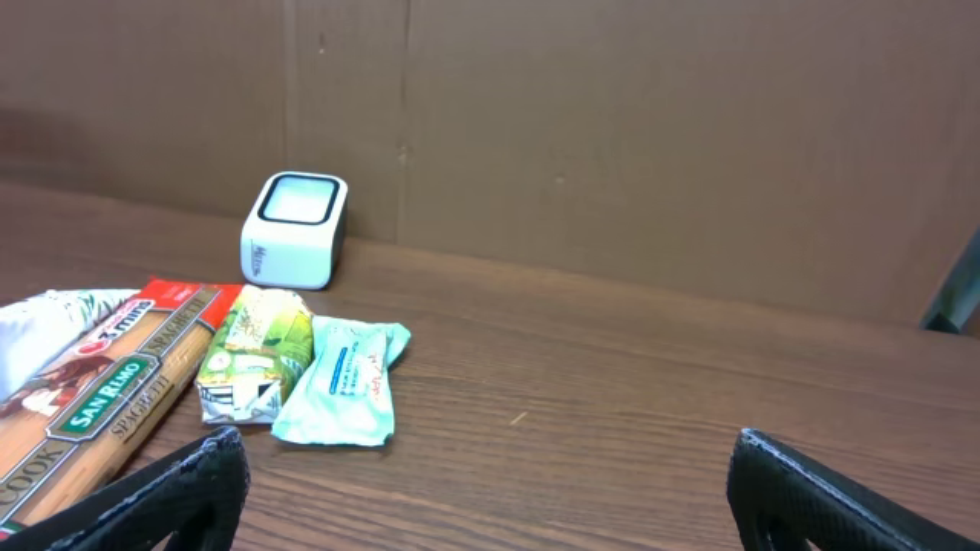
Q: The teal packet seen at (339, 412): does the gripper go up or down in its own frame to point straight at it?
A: down
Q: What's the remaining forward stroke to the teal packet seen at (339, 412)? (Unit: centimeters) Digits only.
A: 19
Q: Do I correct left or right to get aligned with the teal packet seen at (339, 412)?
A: left
